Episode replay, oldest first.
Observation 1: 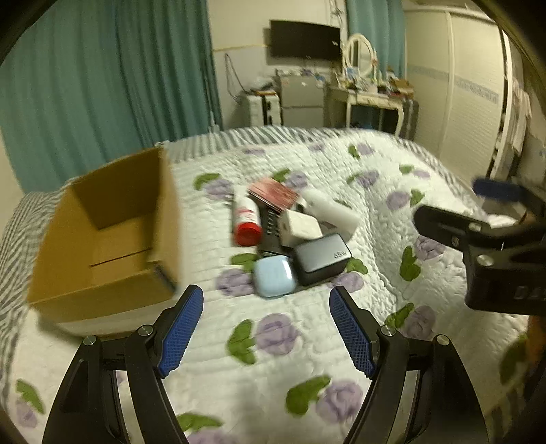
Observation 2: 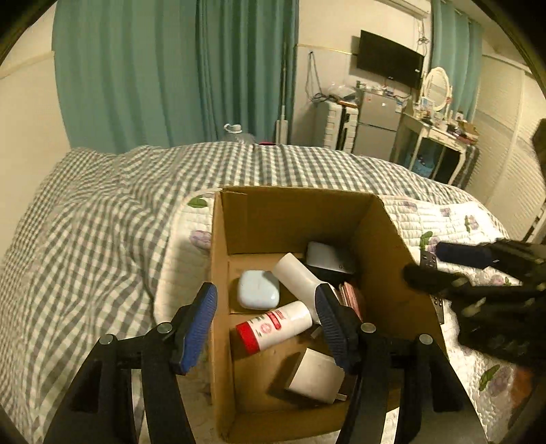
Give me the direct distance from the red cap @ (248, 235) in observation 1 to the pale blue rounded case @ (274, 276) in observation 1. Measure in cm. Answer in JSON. {"value_cm": 7.0}
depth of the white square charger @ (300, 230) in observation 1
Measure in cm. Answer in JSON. {"value_cm": 26.4}
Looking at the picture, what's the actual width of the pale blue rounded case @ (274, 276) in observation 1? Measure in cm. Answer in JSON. {"value_cm": 4.8}
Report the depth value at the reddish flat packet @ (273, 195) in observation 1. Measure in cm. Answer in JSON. {"value_cm": 32.8}
